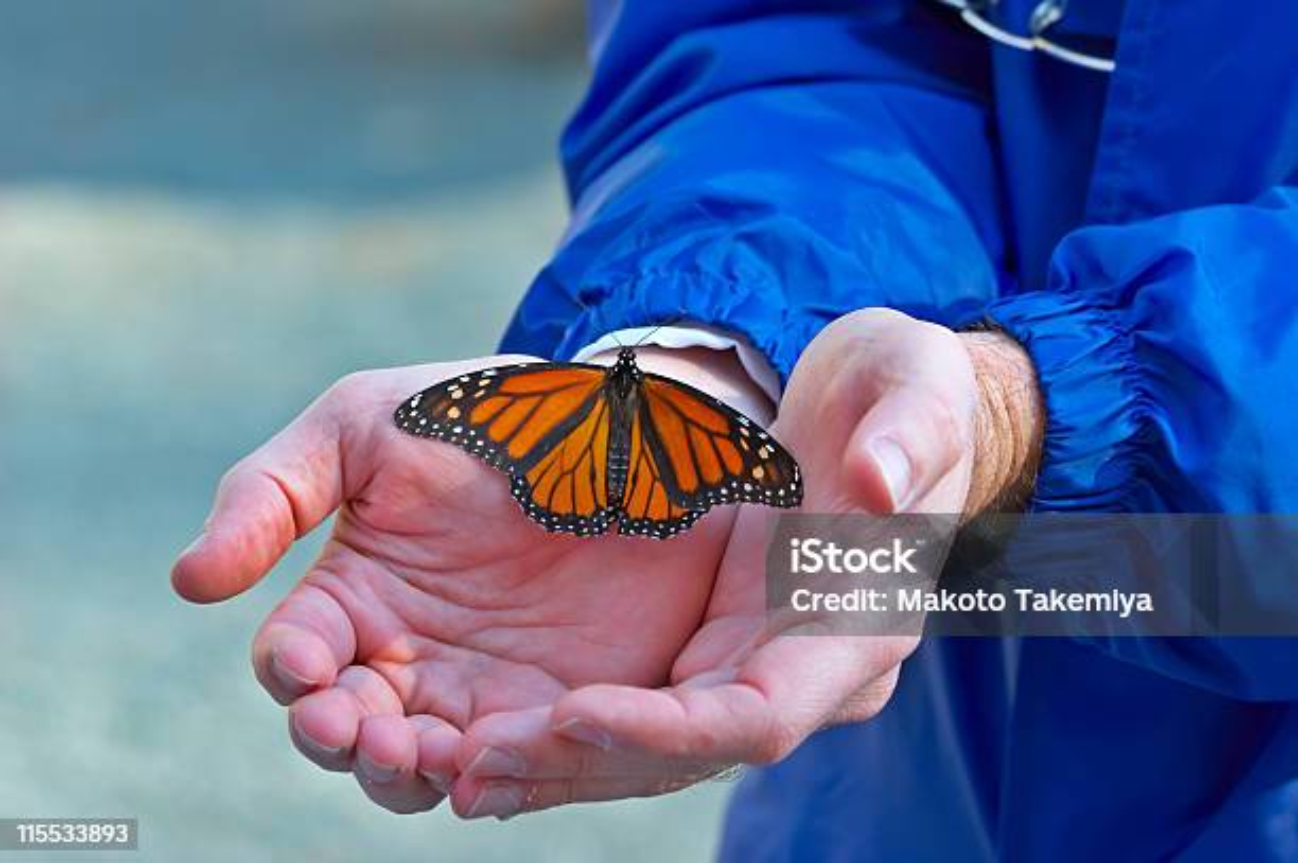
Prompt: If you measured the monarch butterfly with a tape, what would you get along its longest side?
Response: Roughly 9.6cm.

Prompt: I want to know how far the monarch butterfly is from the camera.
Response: 64.6cm, roughly.

